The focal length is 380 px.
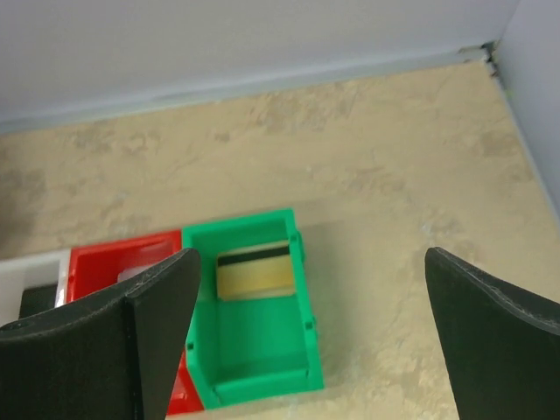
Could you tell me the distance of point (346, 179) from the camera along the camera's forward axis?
49.7 cm

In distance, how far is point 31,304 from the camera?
47.3 centimetres

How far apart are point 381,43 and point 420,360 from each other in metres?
0.439

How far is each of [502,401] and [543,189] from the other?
0.469 m

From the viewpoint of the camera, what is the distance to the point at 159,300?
11.3 cm

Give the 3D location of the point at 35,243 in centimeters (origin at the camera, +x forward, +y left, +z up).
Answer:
(52.6, 31.9, -4.5)

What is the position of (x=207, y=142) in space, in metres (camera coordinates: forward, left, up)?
(0.556, 0.101, 0.096)

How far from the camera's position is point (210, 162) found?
0.540 metres

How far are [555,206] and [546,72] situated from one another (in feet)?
0.556

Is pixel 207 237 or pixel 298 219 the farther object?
pixel 298 219

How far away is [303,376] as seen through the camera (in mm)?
362

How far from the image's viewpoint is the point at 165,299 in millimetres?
118

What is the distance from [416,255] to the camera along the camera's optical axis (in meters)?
0.440

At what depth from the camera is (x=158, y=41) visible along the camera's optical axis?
53.0 cm

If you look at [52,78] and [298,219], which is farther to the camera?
[52,78]

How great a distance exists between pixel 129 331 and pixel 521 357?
0.090 meters

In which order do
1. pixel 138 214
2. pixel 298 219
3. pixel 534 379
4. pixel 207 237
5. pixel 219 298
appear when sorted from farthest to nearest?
pixel 138 214 → pixel 298 219 → pixel 219 298 → pixel 207 237 → pixel 534 379
